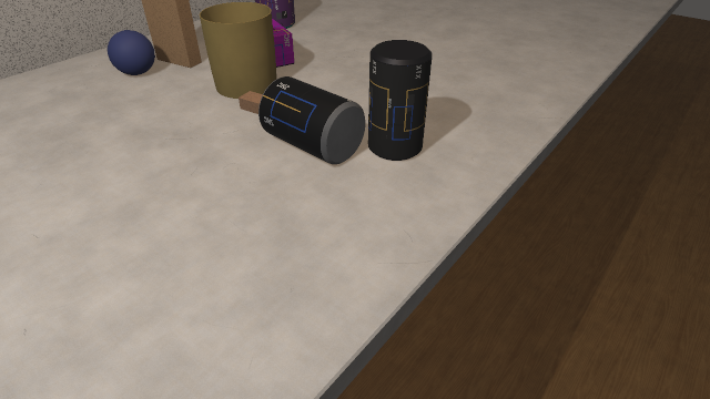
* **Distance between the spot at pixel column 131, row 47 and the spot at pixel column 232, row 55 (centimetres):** 18
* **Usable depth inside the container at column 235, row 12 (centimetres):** 10
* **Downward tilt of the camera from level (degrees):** 38
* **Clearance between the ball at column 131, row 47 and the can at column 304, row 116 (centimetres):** 28
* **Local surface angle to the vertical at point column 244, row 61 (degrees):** 1
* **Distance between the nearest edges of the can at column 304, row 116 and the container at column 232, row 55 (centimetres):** 10
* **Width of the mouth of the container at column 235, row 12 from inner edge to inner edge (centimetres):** 9
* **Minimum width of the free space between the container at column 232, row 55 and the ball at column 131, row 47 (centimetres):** 11
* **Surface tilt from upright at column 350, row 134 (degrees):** 0
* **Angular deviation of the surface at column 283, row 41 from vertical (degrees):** 1
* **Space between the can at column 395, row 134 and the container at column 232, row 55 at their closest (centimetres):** 19
